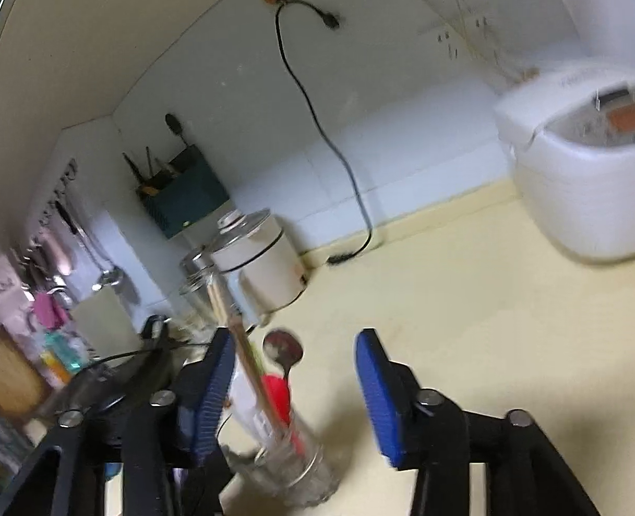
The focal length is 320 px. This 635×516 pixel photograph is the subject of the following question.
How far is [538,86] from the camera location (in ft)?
1.051

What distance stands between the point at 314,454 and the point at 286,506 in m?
0.085

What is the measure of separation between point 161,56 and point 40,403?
144.7cm

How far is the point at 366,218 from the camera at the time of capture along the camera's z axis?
2.217 feet

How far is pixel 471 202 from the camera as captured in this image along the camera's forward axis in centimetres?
60.5

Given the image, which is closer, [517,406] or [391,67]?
[517,406]

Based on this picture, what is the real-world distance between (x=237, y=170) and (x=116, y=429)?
0.730m

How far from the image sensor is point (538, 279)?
35.9 centimetres

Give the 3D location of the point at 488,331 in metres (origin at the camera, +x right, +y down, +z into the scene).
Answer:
(0.207, 0.088, 0.342)

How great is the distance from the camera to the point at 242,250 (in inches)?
24.92

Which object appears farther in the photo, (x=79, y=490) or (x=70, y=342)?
(x=70, y=342)

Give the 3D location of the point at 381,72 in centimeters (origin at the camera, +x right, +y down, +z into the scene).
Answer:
(12.9, -35.5, 53.7)

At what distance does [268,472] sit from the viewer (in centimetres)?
21.5

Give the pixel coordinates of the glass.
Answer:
(297, 464)

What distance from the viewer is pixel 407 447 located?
0.217ft

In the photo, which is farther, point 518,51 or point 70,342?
point 70,342

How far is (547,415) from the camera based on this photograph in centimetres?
20.9
